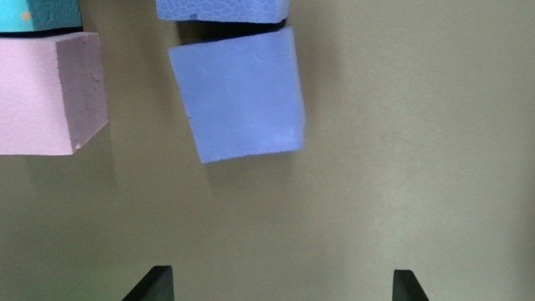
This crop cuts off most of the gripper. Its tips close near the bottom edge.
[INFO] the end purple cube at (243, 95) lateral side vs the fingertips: left
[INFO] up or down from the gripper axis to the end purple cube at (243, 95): up
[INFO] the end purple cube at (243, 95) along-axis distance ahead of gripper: 3.1 cm
